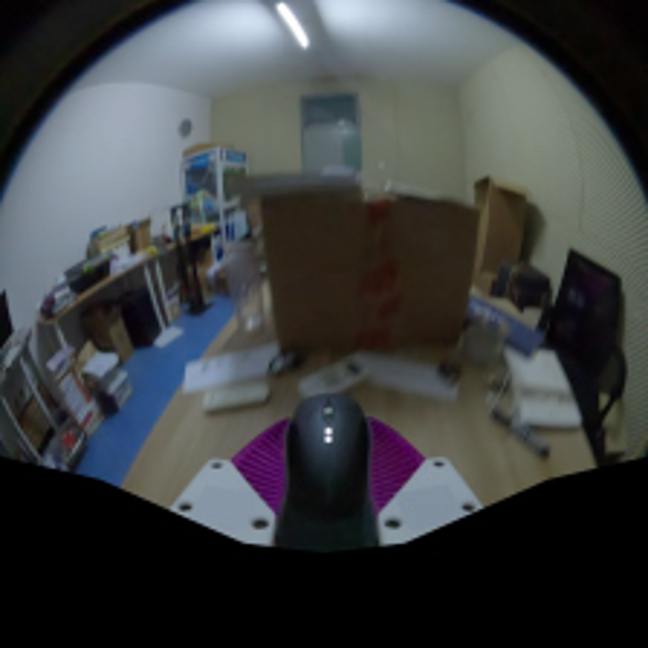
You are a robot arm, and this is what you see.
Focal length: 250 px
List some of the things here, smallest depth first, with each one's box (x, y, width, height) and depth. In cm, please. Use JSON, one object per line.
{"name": "white power strip", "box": [202, 382, 67, 32], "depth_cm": 40.3}
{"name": "brown cardboard box", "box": [260, 188, 217, 165], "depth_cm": 43.5}
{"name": "white power strip", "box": [298, 356, 72, 40], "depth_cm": 44.2}
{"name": "blue box", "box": [466, 295, 78, 61], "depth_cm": 46.7}
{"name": "white paper sheet", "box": [182, 341, 96, 52], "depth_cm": 46.8}
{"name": "clear plastic cup", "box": [226, 240, 37, 93], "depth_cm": 52.0}
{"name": "brown cardboard box", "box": [474, 176, 52, 99], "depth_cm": 145.9}
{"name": "brown cardboard box", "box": [130, 217, 23, 38], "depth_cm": 184.2}

